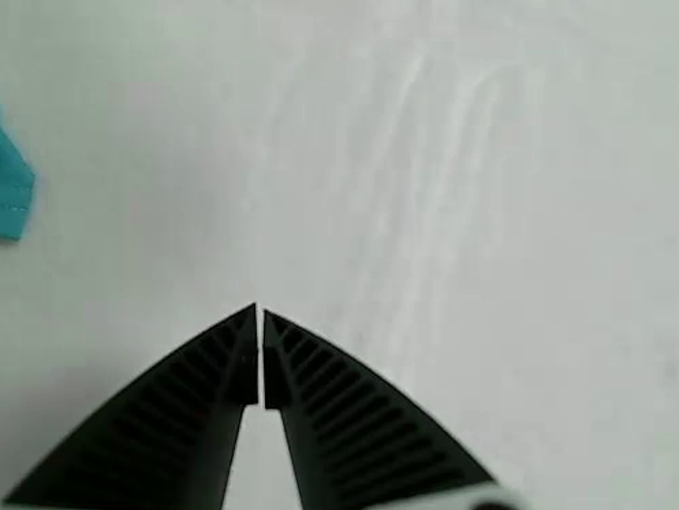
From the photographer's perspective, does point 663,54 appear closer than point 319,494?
No

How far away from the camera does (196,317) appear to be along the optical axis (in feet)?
0.65

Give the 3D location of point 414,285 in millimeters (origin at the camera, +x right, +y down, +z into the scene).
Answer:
(23, 9, 193)

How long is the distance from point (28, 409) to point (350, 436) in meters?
0.15

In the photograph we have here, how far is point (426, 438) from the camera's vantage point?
0.314 feet

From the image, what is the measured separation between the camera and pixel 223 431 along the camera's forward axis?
0.338ft

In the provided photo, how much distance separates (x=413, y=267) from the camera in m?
0.19

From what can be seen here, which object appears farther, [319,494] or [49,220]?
[49,220]

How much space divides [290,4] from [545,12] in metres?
0.08

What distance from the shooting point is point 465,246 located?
191 mm

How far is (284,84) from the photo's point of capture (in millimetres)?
195

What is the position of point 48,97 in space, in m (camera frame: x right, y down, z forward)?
(-0.098, -0.053, 0.203)

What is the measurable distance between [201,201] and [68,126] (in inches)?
2.08

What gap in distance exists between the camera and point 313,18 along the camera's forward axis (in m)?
0.19

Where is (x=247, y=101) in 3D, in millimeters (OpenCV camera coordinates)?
(-29, -49, 196)

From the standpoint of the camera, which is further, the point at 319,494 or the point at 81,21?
the point at 81,21

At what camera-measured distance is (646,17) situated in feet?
0.62

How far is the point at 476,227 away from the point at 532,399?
0.178 feet

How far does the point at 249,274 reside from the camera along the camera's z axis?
197 mm

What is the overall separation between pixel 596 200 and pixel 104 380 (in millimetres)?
166

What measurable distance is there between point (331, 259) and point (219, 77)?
6.9 cm
